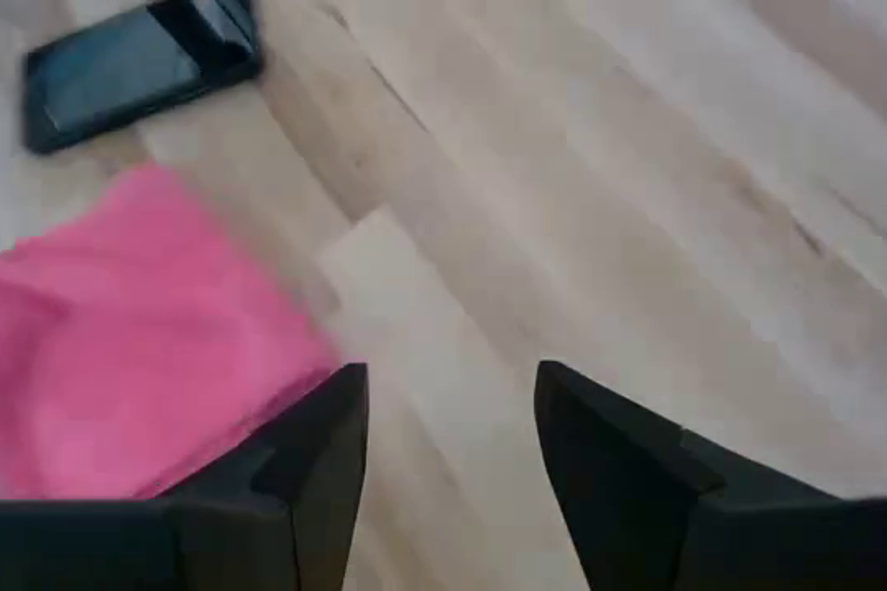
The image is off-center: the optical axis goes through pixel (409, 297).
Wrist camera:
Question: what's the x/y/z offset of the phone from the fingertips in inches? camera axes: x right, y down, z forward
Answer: (-5.7, -6.4, 7.7)

